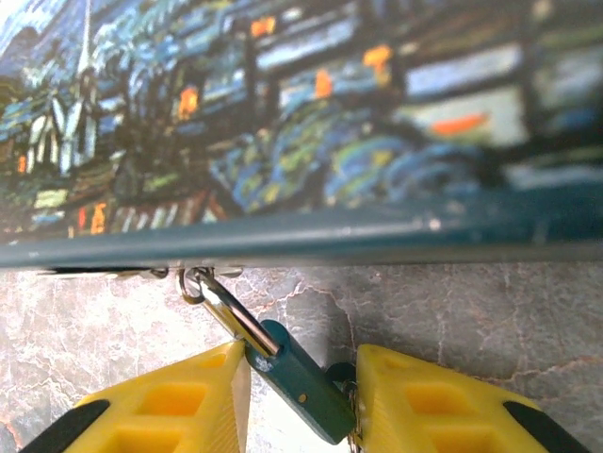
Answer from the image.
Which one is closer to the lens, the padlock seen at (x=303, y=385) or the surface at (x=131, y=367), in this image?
the padlock seen at (x=303, y=385)
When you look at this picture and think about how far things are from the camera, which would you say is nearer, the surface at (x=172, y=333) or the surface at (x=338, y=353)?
the surface at (x=338, y=353)
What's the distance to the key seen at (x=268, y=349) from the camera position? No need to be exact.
83 mm
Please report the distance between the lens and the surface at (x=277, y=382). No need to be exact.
84 mm
